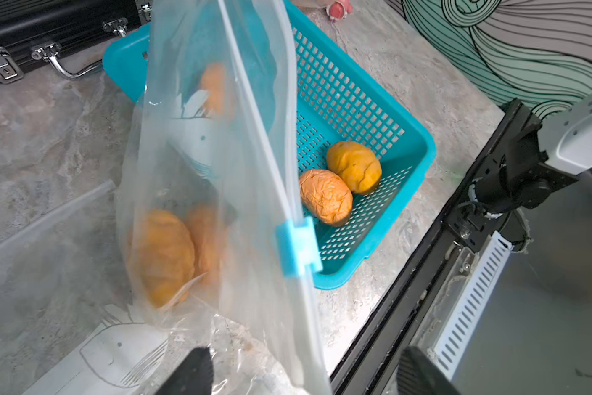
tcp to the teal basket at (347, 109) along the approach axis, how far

Roughly 38.5 centimetres.

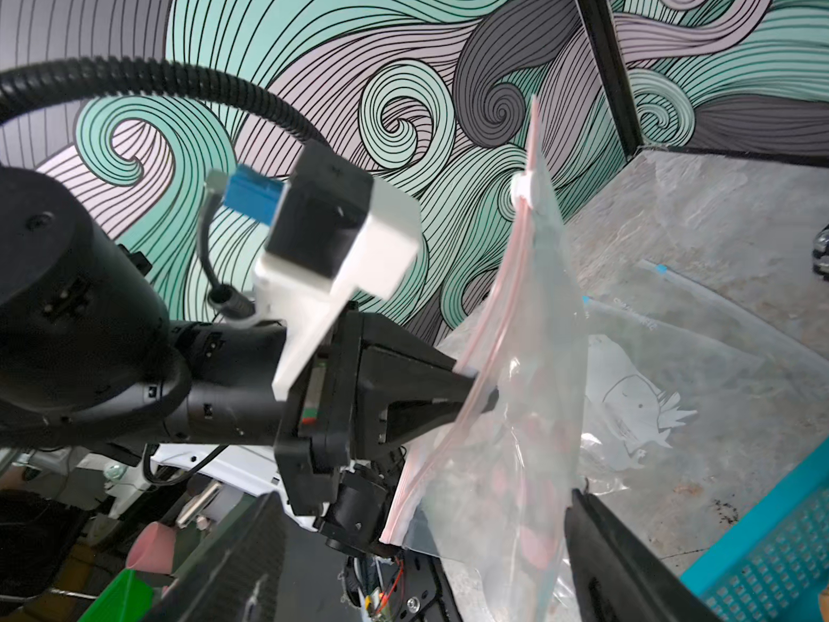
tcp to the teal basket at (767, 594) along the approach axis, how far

Roughly 9.0 centimetres.

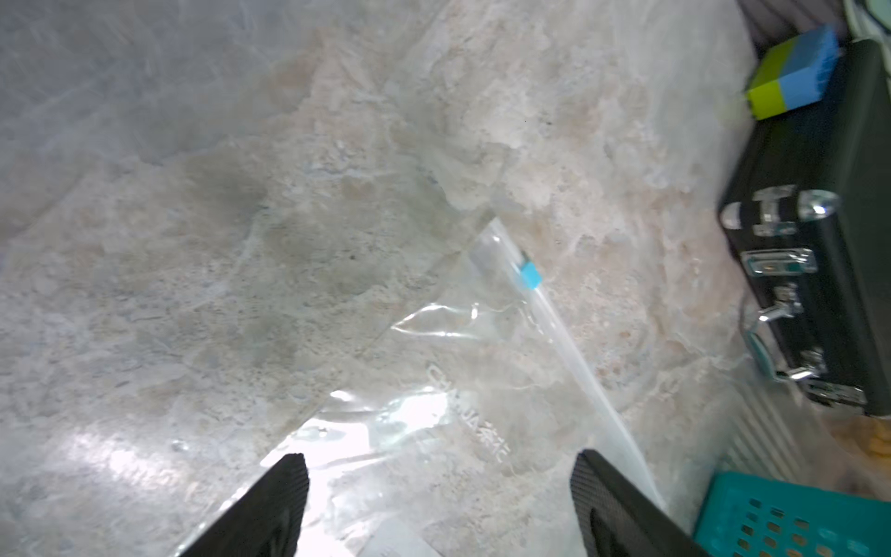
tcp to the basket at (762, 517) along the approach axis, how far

Roughly 7.8 centimetres.

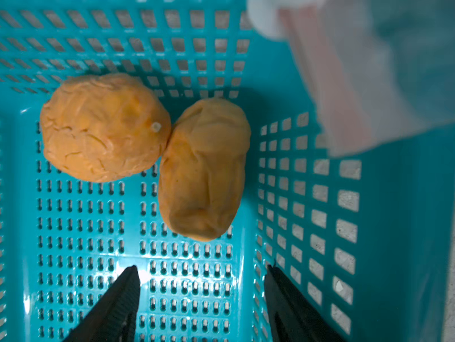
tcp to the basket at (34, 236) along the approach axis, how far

Roughly 6.3 centimetres.

